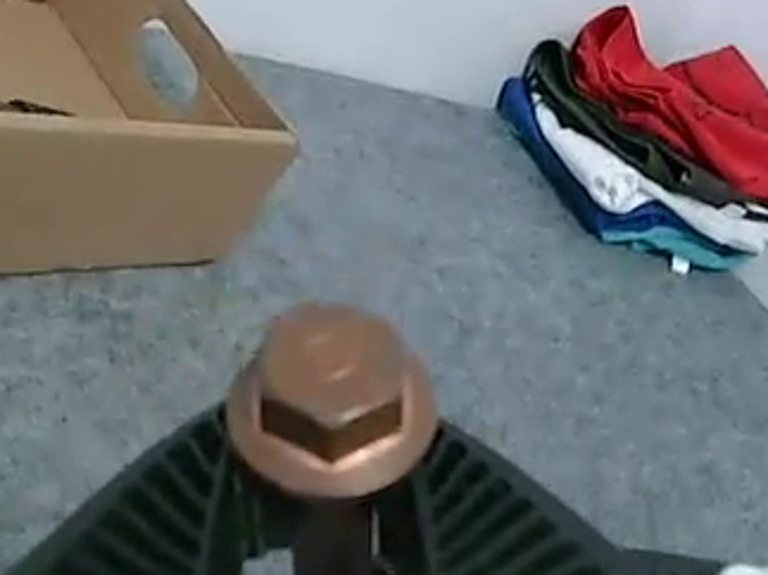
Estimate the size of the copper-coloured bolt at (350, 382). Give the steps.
Real size ≈ 2.1 cm
Edge pixels: (286, 488), (387, 324)
Size in the image = √((387 − 286)² + (488 − 324)²) = 193 px
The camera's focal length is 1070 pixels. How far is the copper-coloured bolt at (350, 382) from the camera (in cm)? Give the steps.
Distance from the camera = focal length × real size / size in the image = 1070 × 2.1 / 193 = 11.6 cm
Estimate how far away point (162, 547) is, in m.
0.100
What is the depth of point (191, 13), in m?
0.469
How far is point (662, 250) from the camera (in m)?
0.717
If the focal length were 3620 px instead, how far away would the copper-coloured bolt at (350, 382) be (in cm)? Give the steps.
Distance from the camera = focal length × real size / size in the image = 3620 × 2.1 / 193 = 39.4 cm
